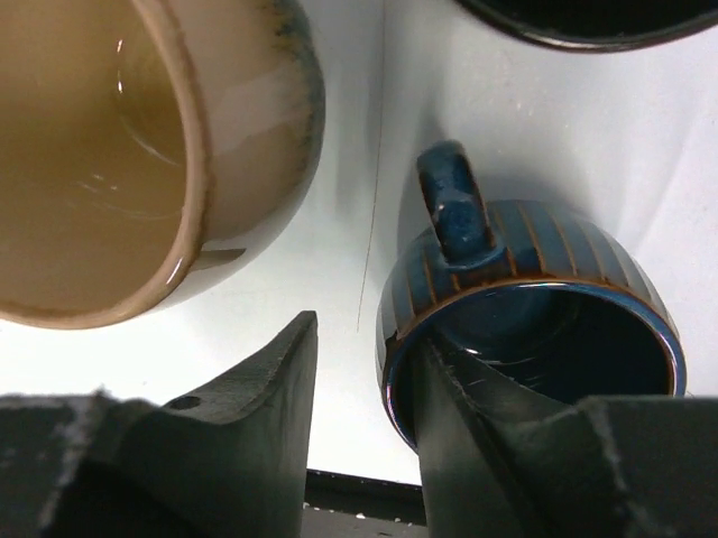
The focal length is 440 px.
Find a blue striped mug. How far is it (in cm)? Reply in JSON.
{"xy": [519, 283], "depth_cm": 10.2}
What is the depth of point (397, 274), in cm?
13.5
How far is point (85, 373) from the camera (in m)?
0.22
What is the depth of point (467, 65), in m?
0.14
